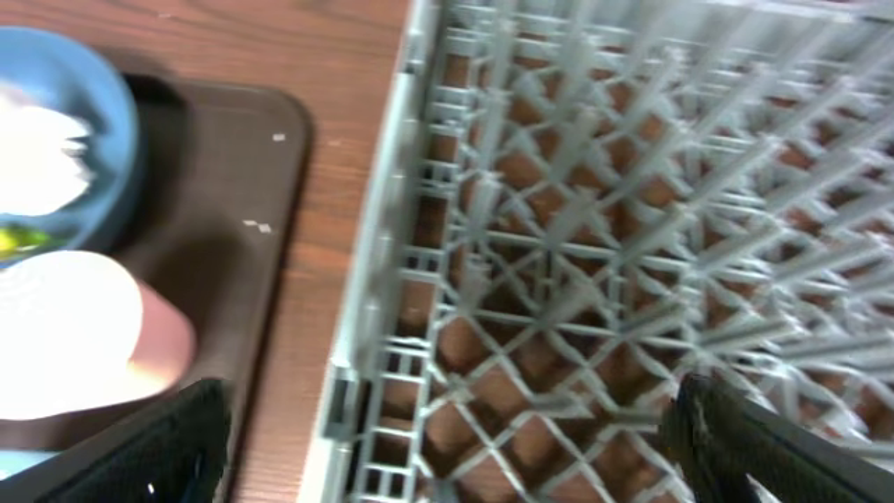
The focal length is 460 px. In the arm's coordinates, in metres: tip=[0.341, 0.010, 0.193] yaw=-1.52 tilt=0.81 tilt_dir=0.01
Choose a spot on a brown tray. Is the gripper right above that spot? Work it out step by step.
Brown tray: at (225, 132)
Going straight down, the gripper lands at: (428, 427)
Gap right in the picture: about -0.159 m
Gap up in the picture: about 0.206 m
Picture right, in the arm's axes = (cos(yaw), sin(yaw)) = (cos(-1.52), sin(-1.52)) = (0.051, -0.999)
Picture up, in the arm's axes = (-sin(yaw), cos(yaw)) = (0.999, 0.051)
Move = gap right * picture right + gap up * picture up = -0.159 * (0.051, -0.999) + 0.206 * (0.999, 0.051) = (0.198, 0.169) m
Target = tip + move = (0.341, 0.010) + (0.198, 0.169) = (0.539, 0.179) m
Length of the move = sqrt(0.198^2 + 0.169^2) = 0.260 m
Lined up (within 0.02 m)? 0.260 >= 0.02, so no
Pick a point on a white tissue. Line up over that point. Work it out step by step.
White tissue: at (45, 175)
Going straight down, the gripper lands at: (428, 427)
Gap right in the picture: about -0.250 m
Gap up in the picture: about 0.147 m
Picture right, in the arm's axes = (cos(yaw), sin(yaw)) = (cos(-1.52), sin(-1.52)) = (0.051, -0.999)
Picture up, in the arm's axes = (-sin(yaw), cos(yaw)) = (0.999, 0.051)
Move = gap right * picture right + gap up * picture up = -0.250 * (0.051, -0.999) + 0.147 * (0.999, 0.051) = (0.134, 0.257) m
Target = tip + move = (0.341, 0.010) + (0.134, 0.257) = (0.475, 0.267) m
Length of the move = sqrt(0.134^2 + 0.257^2) = 0.290 m
Lined up before the move (within 0.02 m)? 0.290 >= 0.02, so no
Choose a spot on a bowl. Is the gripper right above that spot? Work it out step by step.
Bowl: at (50, 67)
Going straight down, the gripper lands at: (428, 427)
Gap right in the picture: about -0.273 m
Gap up in the picture: about 0.232 m
Picture right, in the arm's axes = (cos(yaw), sin(yaw)) = (cos(-1.52), sin(-1.52)) = (0.051, -0.999)
Picture up, in the arm's axes = (-sin(yaw), cos(yaw)) = (0.999, 0.051)
Move = gap right * picture right + gap up * picture up = -0.273 * (0.051, -0.999) + 0.232 * (0.999, 0.051) = (0.218, 0.285) m
Target = tip + move = (0.341, 0.010) + (0.218, 0.285) = (0.559, 0.295) m
Length of the move = sqrt(0.218^2 + 0.285^2) = 0.359 m
Lined up (within 0.02 m)? 0.359 >= 0.02, so no
